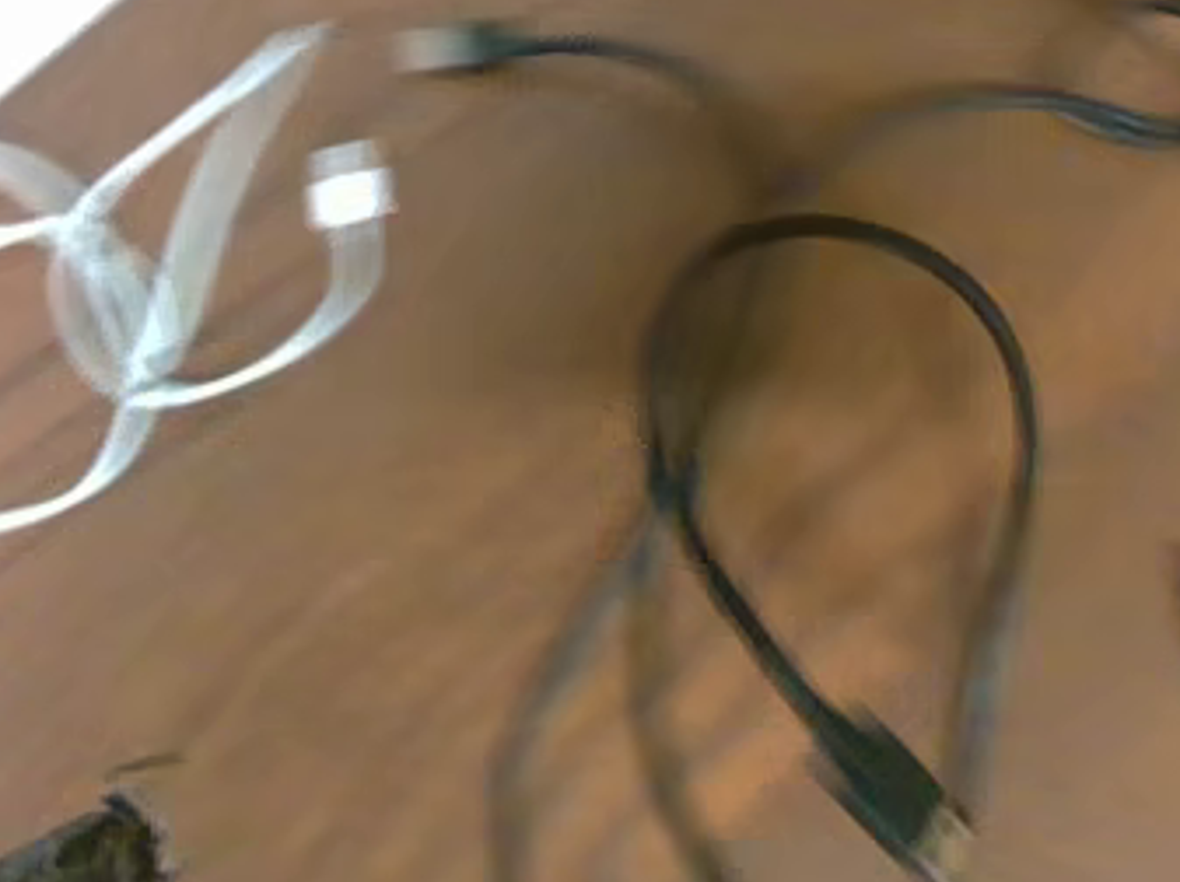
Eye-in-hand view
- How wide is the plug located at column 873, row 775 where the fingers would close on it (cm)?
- About 2.2 cm
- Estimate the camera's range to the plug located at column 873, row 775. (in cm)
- About 28.7 cm
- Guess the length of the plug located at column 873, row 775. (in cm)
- About 4.8 cm
